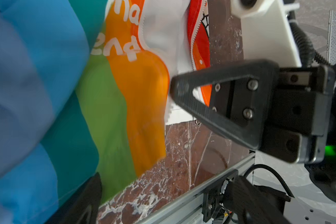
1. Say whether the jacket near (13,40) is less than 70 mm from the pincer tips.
No.
